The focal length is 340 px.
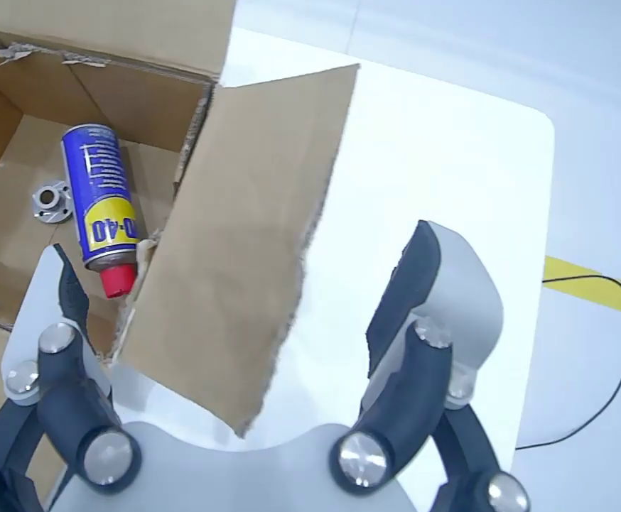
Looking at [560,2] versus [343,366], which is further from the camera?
[560,2]

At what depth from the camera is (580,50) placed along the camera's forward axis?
4.351ft

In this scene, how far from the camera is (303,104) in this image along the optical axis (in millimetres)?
235

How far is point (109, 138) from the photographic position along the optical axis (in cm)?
35.6

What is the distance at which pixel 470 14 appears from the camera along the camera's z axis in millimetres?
1281

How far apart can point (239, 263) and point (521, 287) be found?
375 mm

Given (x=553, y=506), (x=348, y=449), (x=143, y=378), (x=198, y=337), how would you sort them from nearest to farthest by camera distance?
1. (x=348, y=449)
2. (x=198, y=337)
3. (x=143, y=378)
4. (x=553, y=506)

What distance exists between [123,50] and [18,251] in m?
0.284

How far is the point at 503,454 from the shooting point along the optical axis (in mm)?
428

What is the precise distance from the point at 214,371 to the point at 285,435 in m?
0.216

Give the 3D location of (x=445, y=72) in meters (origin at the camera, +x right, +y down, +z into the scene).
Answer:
(0.483, -0.645, 1.220)

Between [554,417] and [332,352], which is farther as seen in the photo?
[554,417]

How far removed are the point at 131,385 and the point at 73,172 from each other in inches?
9.54

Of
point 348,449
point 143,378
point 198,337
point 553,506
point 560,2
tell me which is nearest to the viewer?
point 348,449

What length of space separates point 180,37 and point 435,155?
0.345 metres

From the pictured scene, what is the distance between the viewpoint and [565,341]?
1.116 metres

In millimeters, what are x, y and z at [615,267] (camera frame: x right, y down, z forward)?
(937, 35, 1182)

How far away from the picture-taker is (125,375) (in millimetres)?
378

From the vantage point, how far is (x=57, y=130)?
0.395 m

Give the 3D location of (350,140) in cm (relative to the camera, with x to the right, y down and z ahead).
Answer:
(5.3, -14.7, 45.1)

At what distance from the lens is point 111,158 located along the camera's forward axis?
35.1 centimetres

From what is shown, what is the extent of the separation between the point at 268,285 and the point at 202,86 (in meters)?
0.181

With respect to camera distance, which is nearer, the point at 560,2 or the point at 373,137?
the point at 373,137
